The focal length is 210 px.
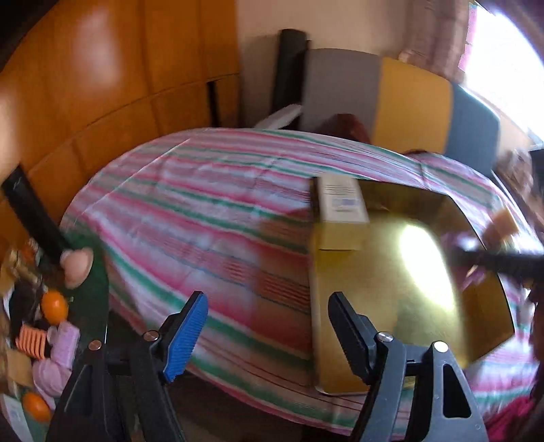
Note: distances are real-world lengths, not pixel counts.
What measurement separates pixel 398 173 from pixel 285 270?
0.38 m

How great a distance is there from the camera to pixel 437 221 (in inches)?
11.43

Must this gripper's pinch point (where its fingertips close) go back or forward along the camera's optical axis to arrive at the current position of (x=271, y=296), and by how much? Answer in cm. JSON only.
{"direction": "forward", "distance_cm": 9.0}

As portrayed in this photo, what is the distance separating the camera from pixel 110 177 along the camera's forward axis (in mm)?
449

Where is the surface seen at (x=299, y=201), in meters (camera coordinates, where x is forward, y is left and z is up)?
(0.334, -0.051, 0.059)

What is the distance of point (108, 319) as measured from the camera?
0.656ft

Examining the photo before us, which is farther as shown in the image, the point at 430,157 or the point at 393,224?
the point at 430,157

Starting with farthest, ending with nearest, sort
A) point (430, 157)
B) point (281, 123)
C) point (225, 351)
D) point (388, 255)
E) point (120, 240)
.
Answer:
point (281, 123), point (430, 157), point (120, 240), point (388, 255), point (225, 351)

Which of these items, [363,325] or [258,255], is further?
[258,255]

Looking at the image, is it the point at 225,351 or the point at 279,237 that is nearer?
the point at 225,351

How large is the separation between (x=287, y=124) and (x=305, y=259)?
2.373 ft

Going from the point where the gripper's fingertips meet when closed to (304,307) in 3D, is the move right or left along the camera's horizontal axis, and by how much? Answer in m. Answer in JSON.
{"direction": "right", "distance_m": 0.039}

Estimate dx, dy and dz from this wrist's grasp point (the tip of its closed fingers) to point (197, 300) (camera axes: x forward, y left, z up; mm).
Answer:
(-29, 37, 2)

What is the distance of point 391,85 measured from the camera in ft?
2.12

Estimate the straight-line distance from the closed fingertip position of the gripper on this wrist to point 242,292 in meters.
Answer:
0.10

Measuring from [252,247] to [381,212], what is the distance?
0.22 metres

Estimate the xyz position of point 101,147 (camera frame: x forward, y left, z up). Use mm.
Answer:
(508, 581, 313)

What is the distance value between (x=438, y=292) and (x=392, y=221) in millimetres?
136

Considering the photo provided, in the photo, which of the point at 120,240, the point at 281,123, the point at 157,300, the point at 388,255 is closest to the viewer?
the point at 157,300

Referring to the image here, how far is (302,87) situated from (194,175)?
32.44 inches

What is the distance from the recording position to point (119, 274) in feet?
0.78

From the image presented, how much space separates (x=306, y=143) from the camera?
1.615 feet

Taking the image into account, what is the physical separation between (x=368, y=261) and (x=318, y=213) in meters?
0.09

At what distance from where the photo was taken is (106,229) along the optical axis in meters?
0.30

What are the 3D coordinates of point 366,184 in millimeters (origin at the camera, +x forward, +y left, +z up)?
(292, -153, 83)

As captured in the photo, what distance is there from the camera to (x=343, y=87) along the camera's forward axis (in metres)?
0.76

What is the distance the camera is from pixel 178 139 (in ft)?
1.90
